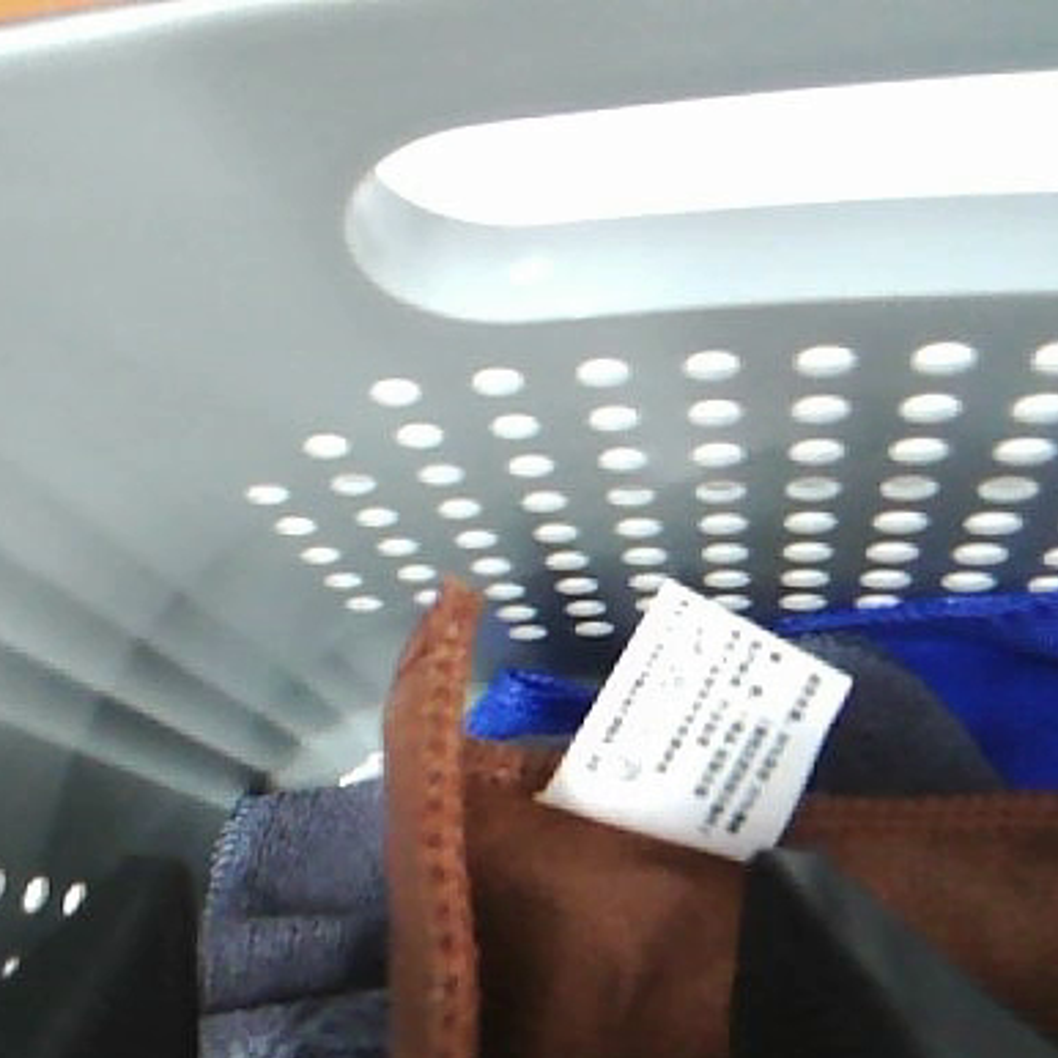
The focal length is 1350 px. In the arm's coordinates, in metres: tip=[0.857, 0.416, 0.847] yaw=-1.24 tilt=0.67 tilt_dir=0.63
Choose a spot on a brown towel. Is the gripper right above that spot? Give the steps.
Brown towel: at (604, 1042)
Where the gripper would land: (474, 954)
Offset right in the image ≈ 0.010 m
Offset up in the image ≈ -0.009 m
Image right, in the arm's axes = (cos(yaw), sin(yaw)) = (cos(-1.24), sin(-1.24)) = (0.325, -0.946)
Image up, in the arm's axes = (-sin(yaw), cos(yaw)) = (0.946, 0.325)
Move = offset right × image right + offset up × image up = 0.010 × (0.325, -0.946) + (-0.009) × (0.946, 0.325) = (-0.005, -0.012) m
Target = tip + move = (0.857, 0.416) + (-0.005, -0.012) = (0.852, 0.404) m
Length of the move = √((-0.005)² + (-0.012)²) = 0.013 m
Lined up (within 0.02 m)? 0.013 < 0.02, so yes
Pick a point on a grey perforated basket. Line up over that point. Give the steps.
Grey perforated basket: at (4, 415)
Where the gripper would land: (474, 954)
Offset right in the image ≈ -0.042 m
Offset up in the image ≈ 0.049 m
Image right, in the arm's axes = (cos(yaw), sin(yaw)) = (cos(-1.24), sin(-1.24)) = (0.325, -0.946)
Image up, in the arm's axes = (-sin(yaw), cos(yaw)) = (0.946, 0.325)
Move = offset right × image right + offset up × image up = -0.042 × (0.325, -0.946) + 0.049 × (0.946, 0.325) = (0.033, 0.056) m
Target = tip + move = (0.857, 0.416) + (0.033, 0.056) = (0.890, 0.472) m
Length of the move = √(0.033² + 0.056²) = 0.065 m
Lined up to begin with (within 0.02 m)? 0.065 ≥ 0.02, so no
